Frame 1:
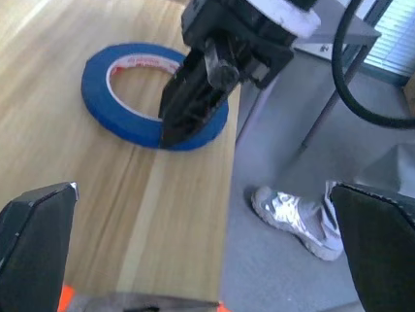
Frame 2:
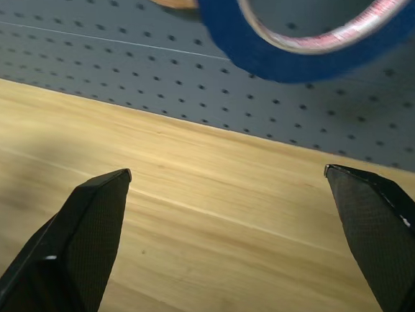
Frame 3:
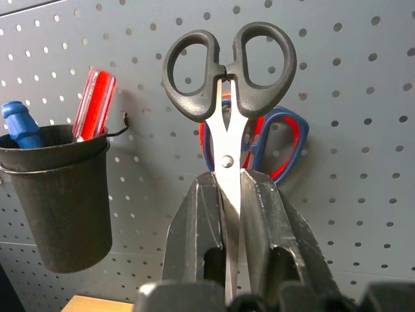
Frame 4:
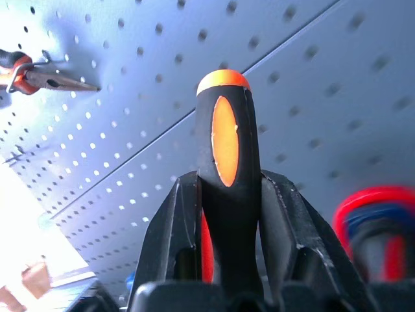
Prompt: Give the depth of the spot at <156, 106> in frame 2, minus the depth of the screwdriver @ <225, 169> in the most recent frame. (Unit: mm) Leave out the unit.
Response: 246

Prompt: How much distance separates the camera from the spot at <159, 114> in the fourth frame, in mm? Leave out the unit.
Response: 212

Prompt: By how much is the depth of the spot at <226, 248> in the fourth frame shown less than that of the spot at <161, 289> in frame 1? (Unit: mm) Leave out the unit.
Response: 113

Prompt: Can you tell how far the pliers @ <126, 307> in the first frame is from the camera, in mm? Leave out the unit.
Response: 177

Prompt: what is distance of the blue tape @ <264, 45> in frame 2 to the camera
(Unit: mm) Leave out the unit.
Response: 146

